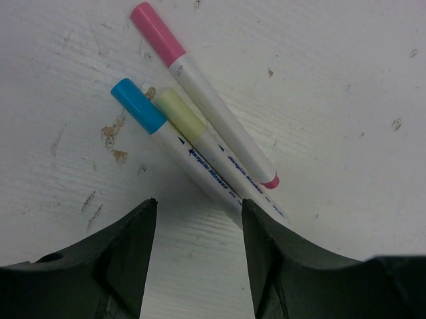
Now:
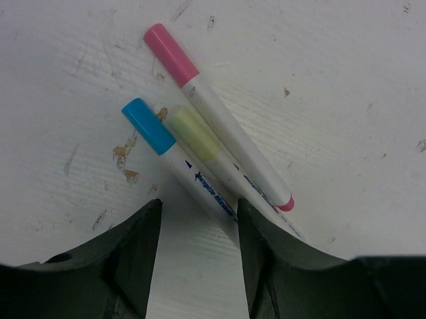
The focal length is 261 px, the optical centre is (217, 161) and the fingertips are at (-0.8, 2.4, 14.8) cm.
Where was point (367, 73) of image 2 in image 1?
[345, 55]
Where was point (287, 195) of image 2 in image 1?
[272, 173]
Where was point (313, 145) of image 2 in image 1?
[297, 124]
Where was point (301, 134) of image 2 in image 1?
[285, 114]
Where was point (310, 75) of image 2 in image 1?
[293, 56]
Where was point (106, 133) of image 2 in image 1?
[94, 113]
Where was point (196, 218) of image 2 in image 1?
[186, 199]
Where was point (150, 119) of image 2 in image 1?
[140, 98]
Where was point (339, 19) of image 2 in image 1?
[318, 3]
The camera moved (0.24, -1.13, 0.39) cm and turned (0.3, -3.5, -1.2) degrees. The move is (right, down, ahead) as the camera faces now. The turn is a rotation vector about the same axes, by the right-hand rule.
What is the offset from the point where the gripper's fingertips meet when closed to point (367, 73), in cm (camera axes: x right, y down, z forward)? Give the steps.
Same point in image 1: (345, 55)
Lens distortion: small
Corrected for the turn = (345, 55) rotated by (-0.3, 3.5, 1.2) degrees = (367, 56)
Disparity in y = 56 − 73 = -17 px
Pixels from centre = 56 − 161 = -105 px
Depth = (focal length × move down − pixels from centre × move ahead) ÷ disparity = (261 × (-1.13) − (-105) × 0.39) ÷ (-17) = (-294.93 − (-40.95)) ÷ (-17) = -253.98 ÷ (-17) = 14.9 cm
Right of the camera ≈ 8.7 cm
Down from the camera ≈ -5.1 cm
Offset = (right, down, depth) − fingertips = (8.7, -5.1, 14.9) − (-0.8, 2.4, 14.8) = (9.5, -7.5, 0.1) cm
If I closed now, would that point be between the fingertips? no
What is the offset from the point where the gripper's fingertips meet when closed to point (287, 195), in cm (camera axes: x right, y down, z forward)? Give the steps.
Same point in image 1: (272, 173)
Lens distortion: small
Corrected for the turn = (272, 173) rotated by (-0.3, 3.5, 1.2) degrees = (289, 176)
Disparity in y = 176 − 195 = -19 px
Pixels from centre = 176 − 161 = 15 px
Depth = (focal length × move down − pixels from centre × move ahead) ÷ disparity = (261 × (-1.13) − 15 × 0.39) ÷ (-19) = (-294.93 − 5.85) ÷ (-19) = -300.78 ÷ (-19) = 15.8 cm
Right of the camera = (x − centre x) × depth ÷ focal length = (287 − 217) × 15.8 ÷ 261 = 4.2 cm
Down from the camera = (y − centre y) × depth ÷ focal length = (195 − 161) × 15.8 ÷ 261 = 2.1 cm
Offset = (right, down, depth) − fingertips = (4.2, 2.1, 15.8) − (-0.8, 2.4, 14.8) = (5.0, -0.3, 1.0) cm
If I closed now, would that point be between the fingertips? no
